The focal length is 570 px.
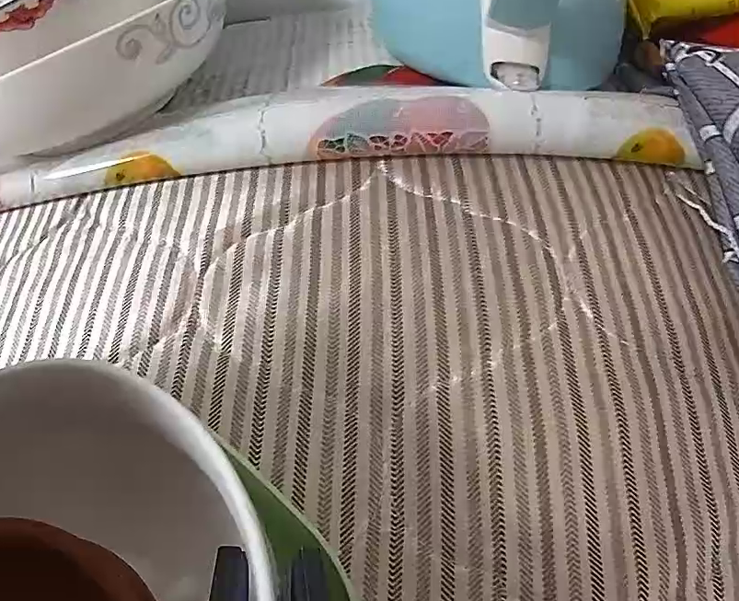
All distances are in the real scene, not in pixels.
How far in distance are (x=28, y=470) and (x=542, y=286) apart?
0.187 meters

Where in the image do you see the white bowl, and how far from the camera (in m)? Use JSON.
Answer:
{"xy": [35, 456], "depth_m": 0.122}

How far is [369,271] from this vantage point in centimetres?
22.1

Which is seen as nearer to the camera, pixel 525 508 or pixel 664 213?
pixel 525 508

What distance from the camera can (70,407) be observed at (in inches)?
4.68

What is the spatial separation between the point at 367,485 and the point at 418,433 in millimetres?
24

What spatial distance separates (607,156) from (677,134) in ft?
0.128

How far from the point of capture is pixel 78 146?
260mm

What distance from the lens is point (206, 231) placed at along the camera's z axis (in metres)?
0.240

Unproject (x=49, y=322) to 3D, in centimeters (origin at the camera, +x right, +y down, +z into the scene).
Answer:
(-13.7, 0.5, 21.8)

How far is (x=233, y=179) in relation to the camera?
26.0 cm

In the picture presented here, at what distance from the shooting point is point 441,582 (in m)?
0.151

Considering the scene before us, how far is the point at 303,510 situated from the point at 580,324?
12.2 centimetres

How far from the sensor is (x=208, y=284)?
0.223 metres

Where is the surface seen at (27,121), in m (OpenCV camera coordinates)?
(-0.155, -0.094, 0.227)

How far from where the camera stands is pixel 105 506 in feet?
0.404

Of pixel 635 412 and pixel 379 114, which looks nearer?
pixel 635 412
